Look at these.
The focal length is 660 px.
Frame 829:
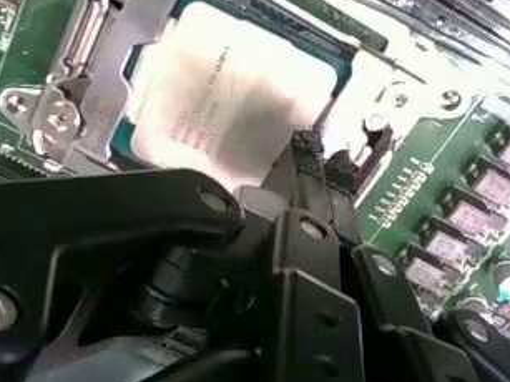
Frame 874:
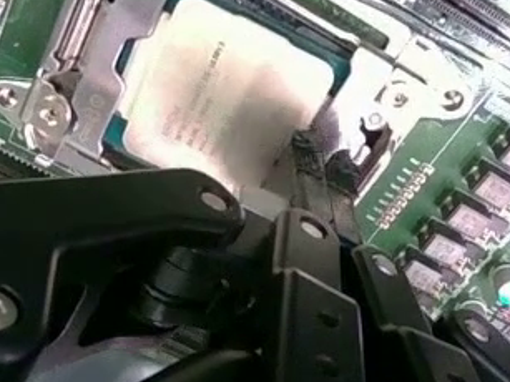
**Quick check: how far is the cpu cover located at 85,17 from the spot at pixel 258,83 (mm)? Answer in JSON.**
{"value_mm": 41}

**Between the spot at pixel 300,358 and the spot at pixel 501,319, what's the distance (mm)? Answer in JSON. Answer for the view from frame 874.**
{"value_mm": 128}

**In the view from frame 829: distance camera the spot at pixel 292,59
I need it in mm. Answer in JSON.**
{"value_mm": 152}

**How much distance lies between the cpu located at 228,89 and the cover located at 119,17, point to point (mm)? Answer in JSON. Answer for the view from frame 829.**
{"value_mm": 29}

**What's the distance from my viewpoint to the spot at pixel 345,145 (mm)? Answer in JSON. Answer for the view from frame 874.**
{"value_mm": 157}

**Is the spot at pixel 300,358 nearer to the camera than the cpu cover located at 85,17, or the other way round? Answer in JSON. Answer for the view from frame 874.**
{"value": "spot at pixel 300,358"}

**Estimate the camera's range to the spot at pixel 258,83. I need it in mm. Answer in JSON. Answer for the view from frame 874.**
{"value_mm": 151}

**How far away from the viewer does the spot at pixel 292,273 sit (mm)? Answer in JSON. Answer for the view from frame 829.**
{"value_mm": 98}

